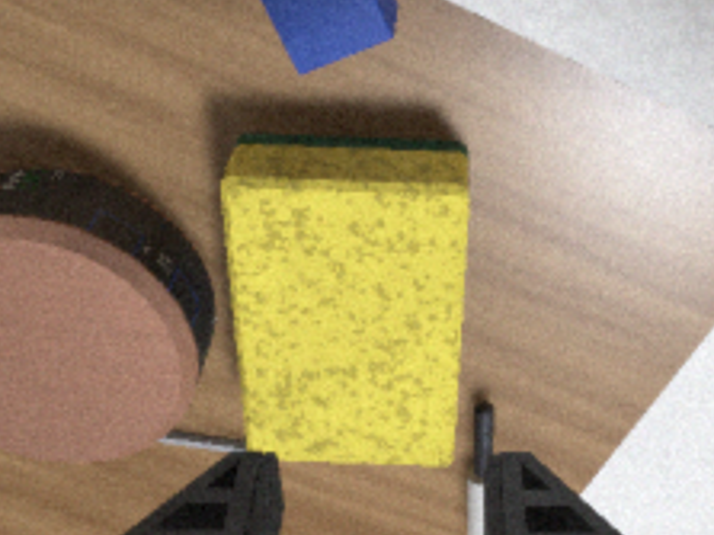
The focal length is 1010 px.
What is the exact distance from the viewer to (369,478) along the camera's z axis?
1.139 feet

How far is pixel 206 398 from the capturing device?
33.3 centimetres

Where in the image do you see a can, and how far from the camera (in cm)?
(52,315), 27.5 cm

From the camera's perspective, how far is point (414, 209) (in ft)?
0.84

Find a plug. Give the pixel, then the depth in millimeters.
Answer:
(475,472), 332 millimeters

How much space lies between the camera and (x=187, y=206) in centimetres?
29.4

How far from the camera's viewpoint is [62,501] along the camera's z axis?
36.4 centimetres

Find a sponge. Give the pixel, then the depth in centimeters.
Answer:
(347, 293), 27.2 centimeters

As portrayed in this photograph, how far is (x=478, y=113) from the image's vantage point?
272 millimetres
